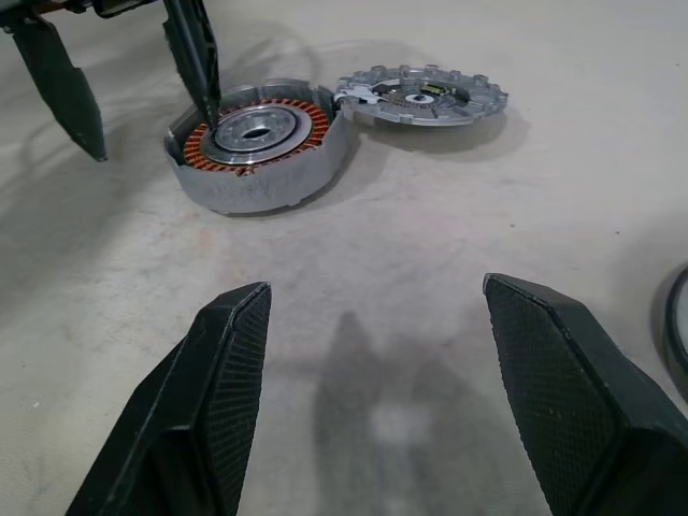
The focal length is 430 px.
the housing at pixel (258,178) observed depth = 6 inches.
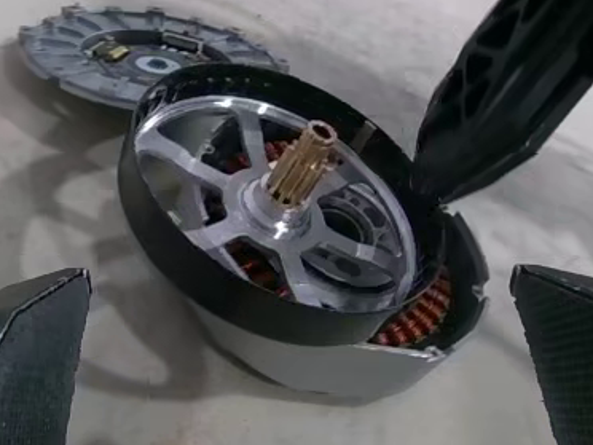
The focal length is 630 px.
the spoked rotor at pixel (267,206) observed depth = 7 inches.
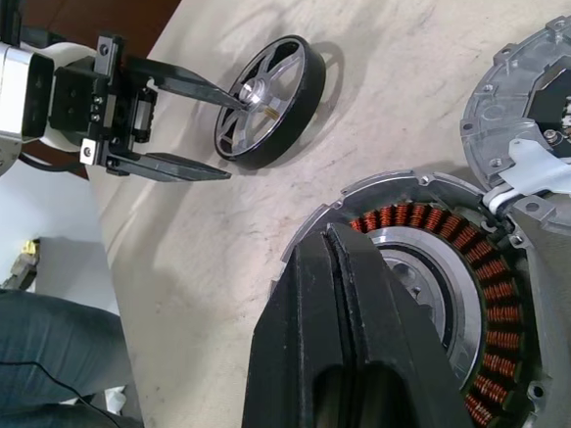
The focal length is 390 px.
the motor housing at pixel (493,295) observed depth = 4 inches.
